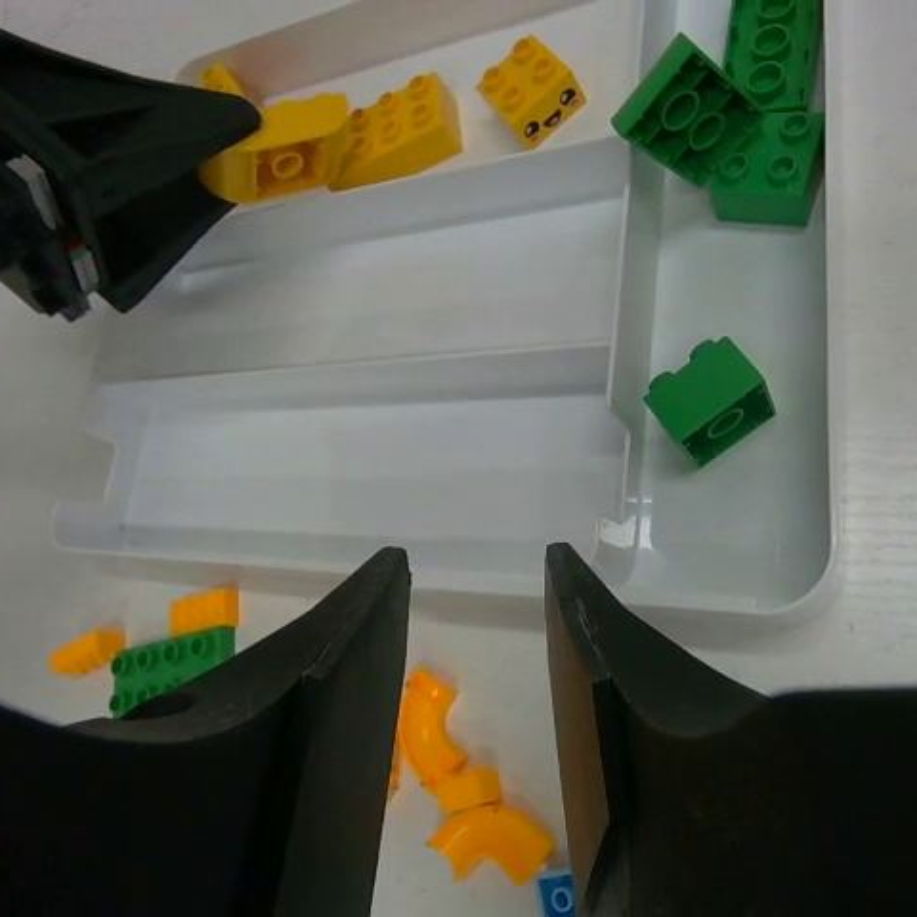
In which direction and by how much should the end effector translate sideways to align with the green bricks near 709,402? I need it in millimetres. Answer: Right 67 millimetres.
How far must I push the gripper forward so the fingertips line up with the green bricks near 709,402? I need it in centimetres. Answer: 7.6 centimetres.
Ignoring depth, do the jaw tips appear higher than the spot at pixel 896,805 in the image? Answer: Yes.
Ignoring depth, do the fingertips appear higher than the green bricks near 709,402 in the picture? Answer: No.
